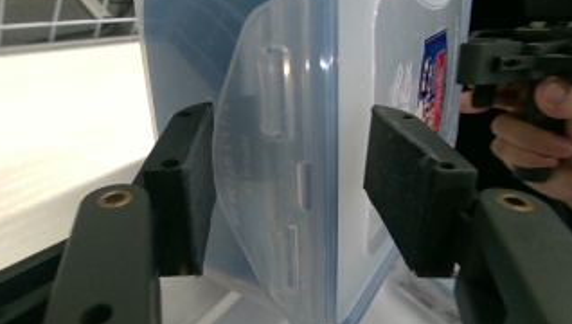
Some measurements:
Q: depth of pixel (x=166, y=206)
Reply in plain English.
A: The camera is 8.3 cm from pixel (x=166, y=206).
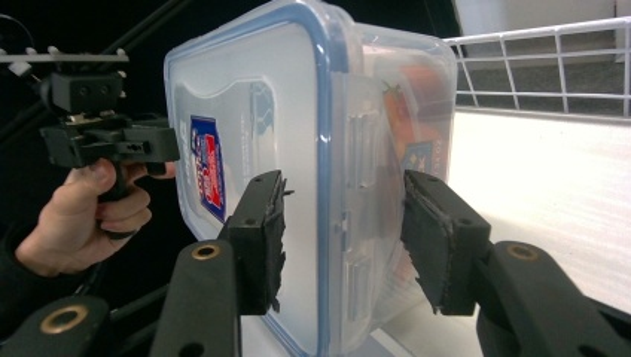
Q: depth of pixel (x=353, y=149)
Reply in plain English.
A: The camera is 9.0 cm from pixel (x=353, y=149).
